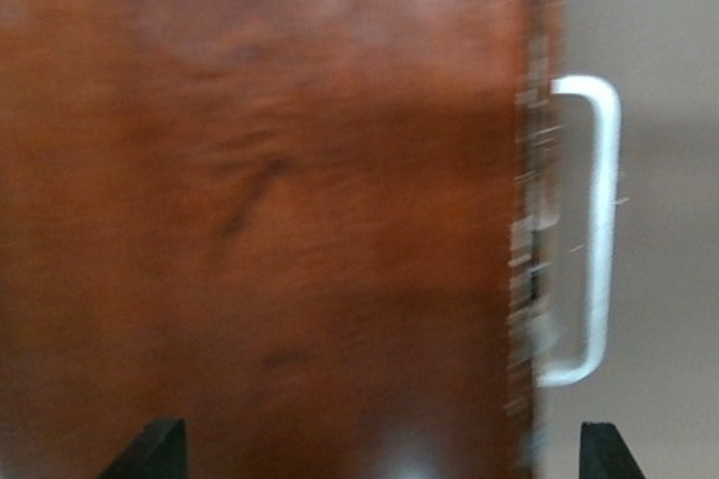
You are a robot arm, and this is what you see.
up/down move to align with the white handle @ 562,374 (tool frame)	down: 4.9 inches
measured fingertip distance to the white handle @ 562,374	15.8 inches
